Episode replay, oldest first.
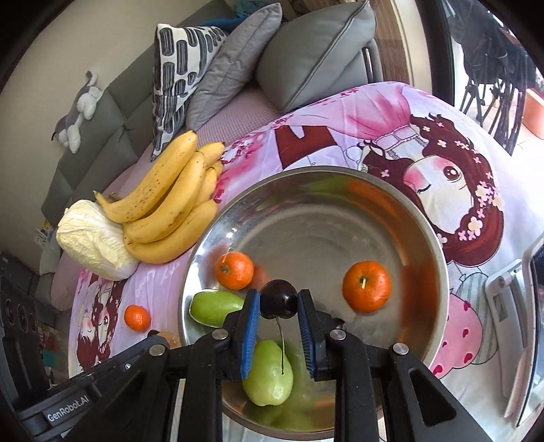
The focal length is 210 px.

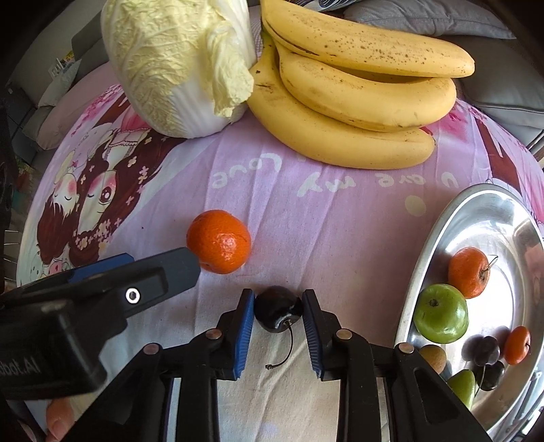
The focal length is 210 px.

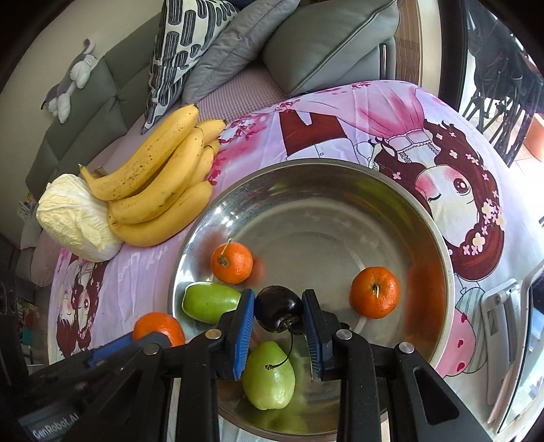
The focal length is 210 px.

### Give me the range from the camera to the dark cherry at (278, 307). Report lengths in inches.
4.3 inches from the camera.

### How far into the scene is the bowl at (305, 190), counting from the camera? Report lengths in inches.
Approximately 7.5 inches.

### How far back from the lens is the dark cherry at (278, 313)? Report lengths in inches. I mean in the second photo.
4.2 inches, roughly.

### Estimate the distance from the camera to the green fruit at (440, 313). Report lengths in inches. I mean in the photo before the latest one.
Looks like 3.2 inches.

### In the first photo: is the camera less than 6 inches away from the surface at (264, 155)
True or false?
false

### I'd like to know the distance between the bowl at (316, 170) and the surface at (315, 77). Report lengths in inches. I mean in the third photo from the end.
I get 10.0 inches.

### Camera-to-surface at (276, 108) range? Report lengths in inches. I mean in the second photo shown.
I'd say 4.9 inches.

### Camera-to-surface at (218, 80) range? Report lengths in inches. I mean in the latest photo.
That's 14.3 inches.

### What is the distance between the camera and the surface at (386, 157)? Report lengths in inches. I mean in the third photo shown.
Around 7.4 inches.

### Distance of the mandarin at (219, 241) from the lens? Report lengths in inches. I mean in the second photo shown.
Roughly 4.3 inches.

